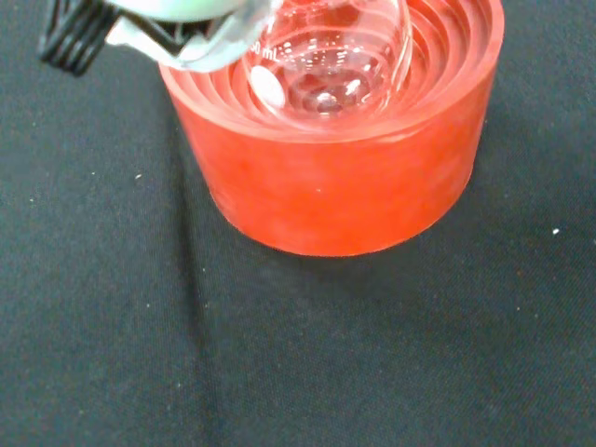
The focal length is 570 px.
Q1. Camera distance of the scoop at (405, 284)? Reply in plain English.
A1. I don't see any scoop in this image.

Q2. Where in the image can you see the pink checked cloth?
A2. I can't find the pink checked cloth in this picture.

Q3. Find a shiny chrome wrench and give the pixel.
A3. I can't spot any shiny chrome wrench.

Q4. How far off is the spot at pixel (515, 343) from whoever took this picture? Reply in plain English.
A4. Relative to the camera, the spot at pixel (515, 343) sits at a depth of 151 mm.

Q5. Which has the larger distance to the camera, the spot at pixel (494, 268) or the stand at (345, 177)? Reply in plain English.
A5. Between the spot at pixel (494, 268) and the stand at (345, 177), the more distant from the lens is the spot at pixel (494, 268).

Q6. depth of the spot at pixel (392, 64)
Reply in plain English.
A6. The depth at the spot at pixel (392, 64) is 159 mm.

